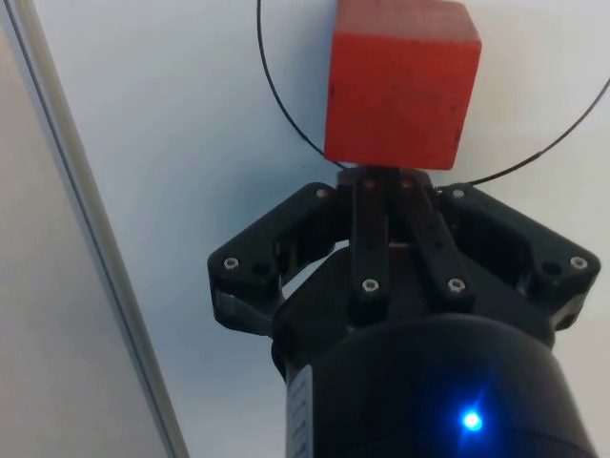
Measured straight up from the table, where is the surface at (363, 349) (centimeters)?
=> The surface at (363, 349) is 15.8 cm above the table.
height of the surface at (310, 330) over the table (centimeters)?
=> The surface at (310, 330) is 14.6 cm above the table.
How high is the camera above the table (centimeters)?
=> The camera is 23.6 cm above the table.
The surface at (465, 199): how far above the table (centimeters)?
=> Relative to the table, the height of the surface at (465, 199) is 8.1 cm.
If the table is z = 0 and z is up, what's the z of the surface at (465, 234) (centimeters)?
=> Relative to the table, the height of the surface at (465, 234) is 8.7 cm.
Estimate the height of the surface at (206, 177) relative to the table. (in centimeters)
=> Measured up from the table, the surface at (206, 177) is at 0.0 cm.
